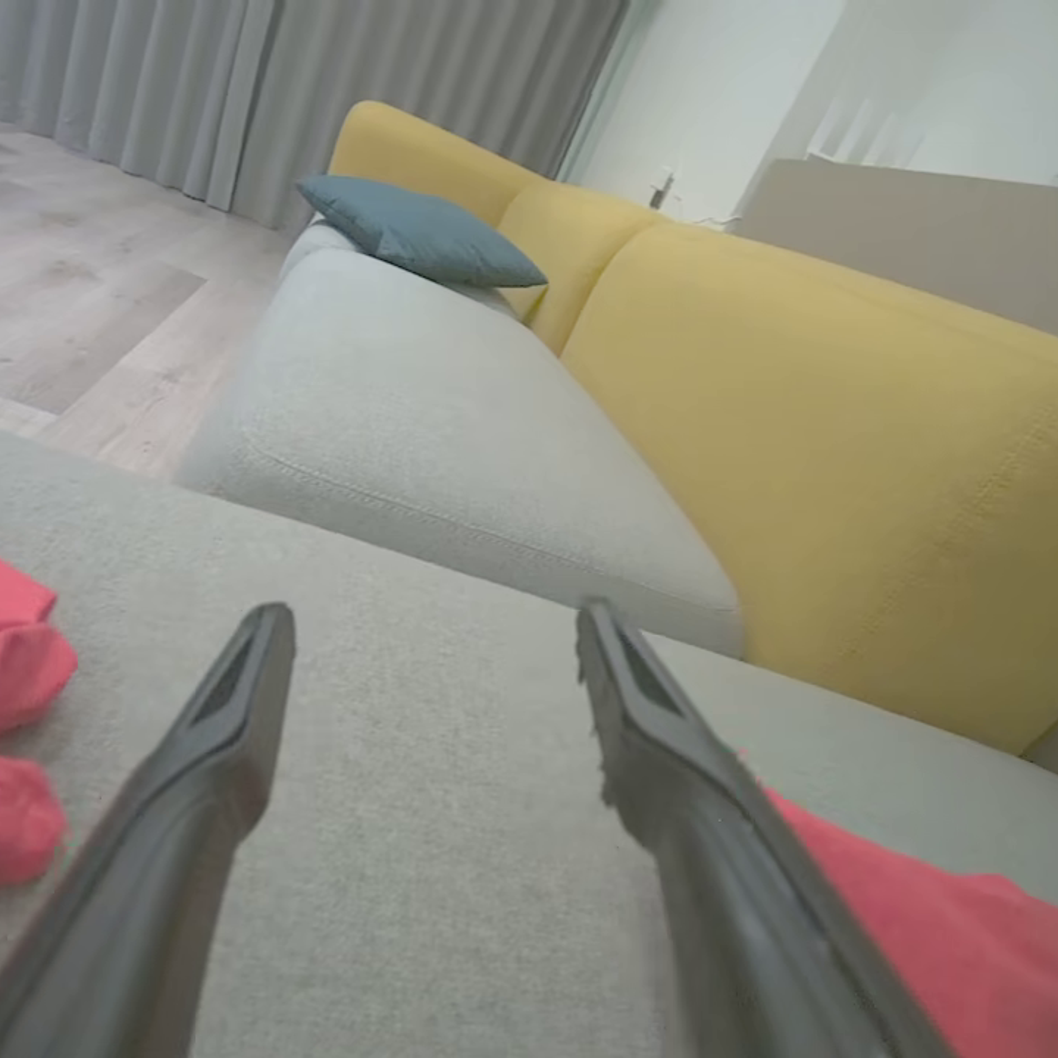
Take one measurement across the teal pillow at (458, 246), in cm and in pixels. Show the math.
Real size ≈ 63.2 cm
Opposite edges: (301, 185), (545, 281)
Apparent size = sqrt((545 - 301)^2 + (281 - 185)^2) = 262 px
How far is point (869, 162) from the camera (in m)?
1.626
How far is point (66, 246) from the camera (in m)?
1.928
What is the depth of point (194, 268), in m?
2.260
